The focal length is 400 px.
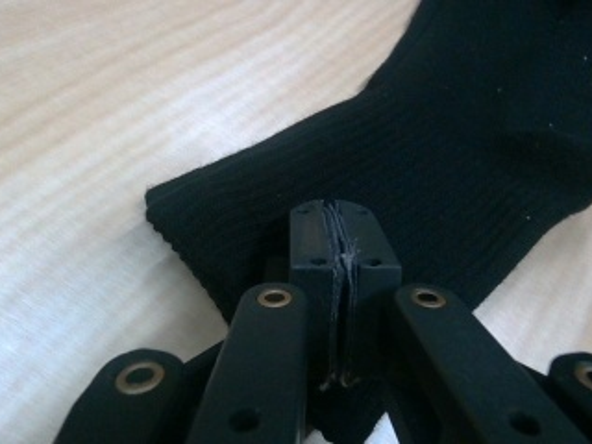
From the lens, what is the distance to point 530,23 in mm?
198

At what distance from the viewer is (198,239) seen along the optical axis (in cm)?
9.3

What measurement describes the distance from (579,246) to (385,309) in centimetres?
11.0

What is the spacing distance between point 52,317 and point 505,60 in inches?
7.92

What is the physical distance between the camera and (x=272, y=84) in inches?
5.89

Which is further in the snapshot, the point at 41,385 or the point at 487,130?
the point at 487,130

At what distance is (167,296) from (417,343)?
0.221 feet

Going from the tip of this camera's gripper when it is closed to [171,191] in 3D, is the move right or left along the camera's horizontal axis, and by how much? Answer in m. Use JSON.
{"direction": "left", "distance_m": 0.039}

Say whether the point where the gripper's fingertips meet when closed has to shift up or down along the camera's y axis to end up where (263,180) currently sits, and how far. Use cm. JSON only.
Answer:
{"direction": "up", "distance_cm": 1.9}

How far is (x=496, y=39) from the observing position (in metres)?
0.186

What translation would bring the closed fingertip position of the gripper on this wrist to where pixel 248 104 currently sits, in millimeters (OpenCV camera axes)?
(-25, -49, 28)

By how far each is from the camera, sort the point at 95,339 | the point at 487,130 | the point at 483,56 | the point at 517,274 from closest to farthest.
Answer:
the point at 95,339 < the point at 517,274 < the point at 487,130 < the point at 483,56

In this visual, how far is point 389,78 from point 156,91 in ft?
0.295

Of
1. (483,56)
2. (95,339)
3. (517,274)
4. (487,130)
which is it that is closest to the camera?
(95,339)

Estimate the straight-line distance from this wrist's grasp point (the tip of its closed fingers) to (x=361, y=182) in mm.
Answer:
23

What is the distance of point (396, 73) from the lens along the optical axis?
164mm

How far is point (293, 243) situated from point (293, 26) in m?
0.119

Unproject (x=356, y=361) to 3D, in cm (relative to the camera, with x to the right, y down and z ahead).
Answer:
(1.2, 2.8, 8.1)

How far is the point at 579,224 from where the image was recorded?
0.493 feet

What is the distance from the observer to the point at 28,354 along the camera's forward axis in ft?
0.301

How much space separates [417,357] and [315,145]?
74 millimetres

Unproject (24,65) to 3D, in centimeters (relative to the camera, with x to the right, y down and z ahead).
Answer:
(-8.8, -5.1, 12.9)

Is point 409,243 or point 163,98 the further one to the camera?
point 163,98

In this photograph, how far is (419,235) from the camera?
0.112m

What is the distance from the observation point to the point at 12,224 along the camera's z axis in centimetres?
10.5

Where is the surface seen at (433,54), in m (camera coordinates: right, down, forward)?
(0.059, -0.072, 0.172)
